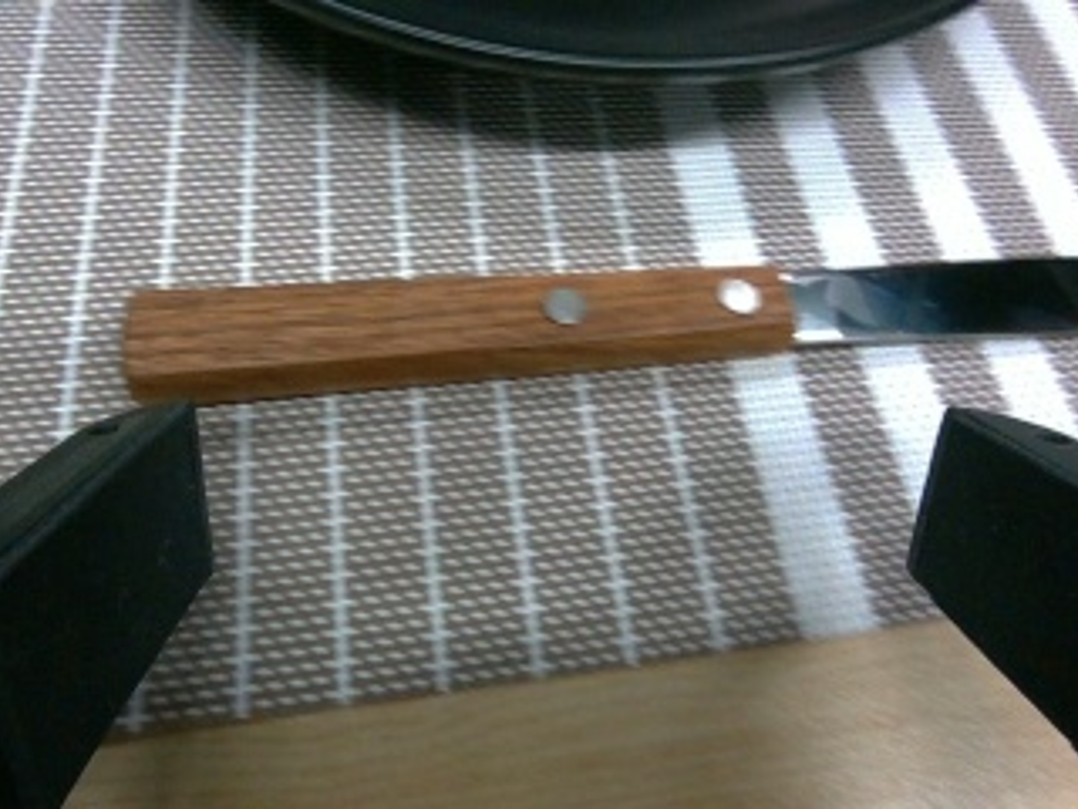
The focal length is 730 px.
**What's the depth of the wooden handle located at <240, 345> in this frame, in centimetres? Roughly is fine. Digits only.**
10

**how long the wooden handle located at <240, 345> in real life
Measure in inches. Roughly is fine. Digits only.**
4

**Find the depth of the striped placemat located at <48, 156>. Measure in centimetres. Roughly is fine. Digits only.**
13

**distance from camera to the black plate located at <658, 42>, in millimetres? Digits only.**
118

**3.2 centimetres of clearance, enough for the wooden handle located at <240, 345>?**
yes

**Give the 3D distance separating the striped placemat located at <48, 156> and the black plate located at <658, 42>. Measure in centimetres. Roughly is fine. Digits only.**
11

